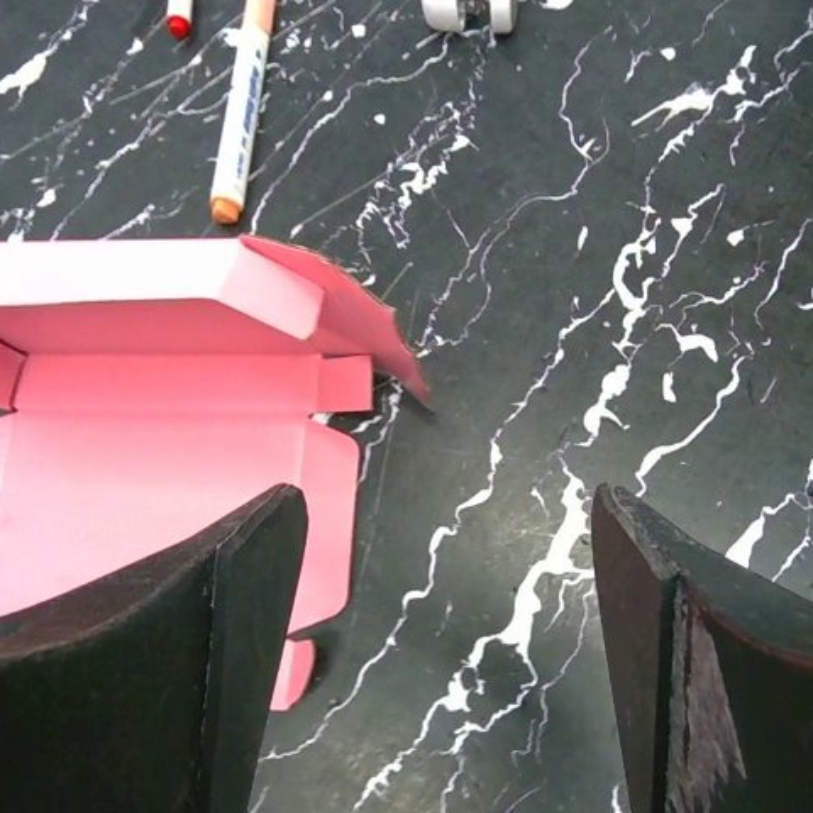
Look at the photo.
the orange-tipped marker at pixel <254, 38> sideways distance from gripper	left 0.09 meters
